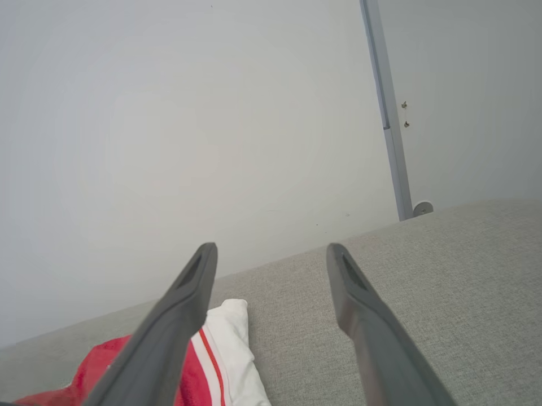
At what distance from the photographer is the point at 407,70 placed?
0.526 m

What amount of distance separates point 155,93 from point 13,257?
45.9 cm

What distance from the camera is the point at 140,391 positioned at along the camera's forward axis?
60 mm

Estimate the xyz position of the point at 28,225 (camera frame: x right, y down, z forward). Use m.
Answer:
(-0.483, 0.046, 0.537)

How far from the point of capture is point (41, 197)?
1.711 ft

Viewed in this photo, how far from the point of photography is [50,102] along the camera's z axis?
0.472 metres

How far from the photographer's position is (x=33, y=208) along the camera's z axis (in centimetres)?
52.7

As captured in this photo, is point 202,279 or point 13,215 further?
point 13,215

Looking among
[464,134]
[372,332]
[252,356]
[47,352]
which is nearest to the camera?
[372,332]

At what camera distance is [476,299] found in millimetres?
240

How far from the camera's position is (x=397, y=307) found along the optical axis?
0.847 ft

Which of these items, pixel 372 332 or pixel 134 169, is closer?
pixel 372 332

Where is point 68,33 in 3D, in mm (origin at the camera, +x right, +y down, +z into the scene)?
(-332, -278, 437)

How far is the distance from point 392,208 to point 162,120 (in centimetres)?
48.1

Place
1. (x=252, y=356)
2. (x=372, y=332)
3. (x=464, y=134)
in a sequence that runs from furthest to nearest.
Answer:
(x=464, y=134), (x=252, y=356), (x=372, y=332)

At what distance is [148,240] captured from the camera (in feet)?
1.853

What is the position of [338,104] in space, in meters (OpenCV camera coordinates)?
(0.123, -0.180, 0.510)

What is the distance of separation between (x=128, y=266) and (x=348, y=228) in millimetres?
466

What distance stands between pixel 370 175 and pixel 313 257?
0.823 ft

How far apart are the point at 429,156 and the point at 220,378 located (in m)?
0.570

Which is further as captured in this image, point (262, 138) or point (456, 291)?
point (262, 138)

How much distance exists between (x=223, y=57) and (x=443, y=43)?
408 millimetres

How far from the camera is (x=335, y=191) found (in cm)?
56.0
